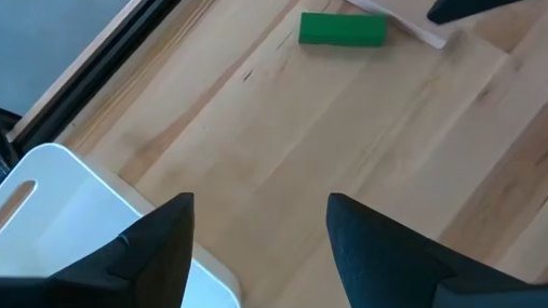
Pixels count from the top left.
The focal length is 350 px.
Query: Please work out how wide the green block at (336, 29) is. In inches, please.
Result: Roughly 1.0 inches.
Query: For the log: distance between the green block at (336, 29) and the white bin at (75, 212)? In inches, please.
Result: roughly 11.5 inches
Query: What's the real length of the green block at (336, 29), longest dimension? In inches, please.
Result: About 2.9 inches, I think.
